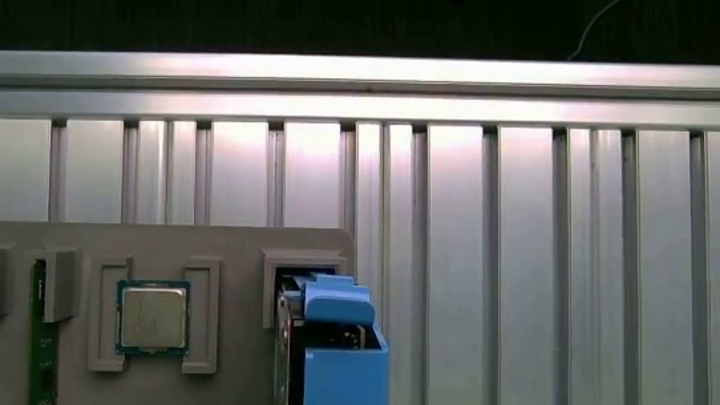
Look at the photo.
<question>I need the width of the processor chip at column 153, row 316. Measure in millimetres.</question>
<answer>I'd put it at 34 millimetres.</answer>
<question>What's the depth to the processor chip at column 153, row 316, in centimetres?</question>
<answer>The camera is 26.2 centimetres from the processor chip at column 153, row 316.</answer>
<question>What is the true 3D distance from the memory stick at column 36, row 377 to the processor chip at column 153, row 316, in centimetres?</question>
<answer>Just about 6.2 centimetres.</answer>
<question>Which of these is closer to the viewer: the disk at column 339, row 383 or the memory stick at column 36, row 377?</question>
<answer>The disk is closest.</answer>
